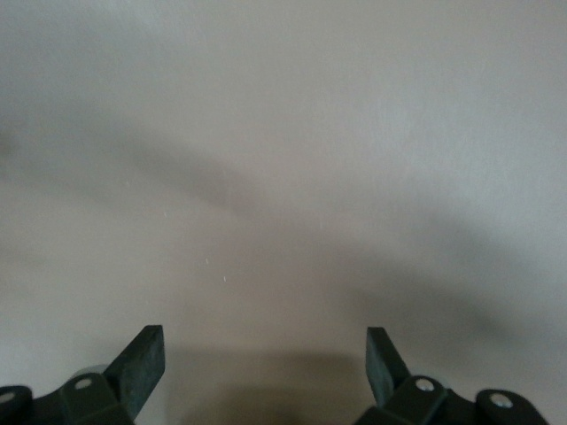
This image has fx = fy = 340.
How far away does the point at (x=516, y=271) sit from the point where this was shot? About 35.3 cm.
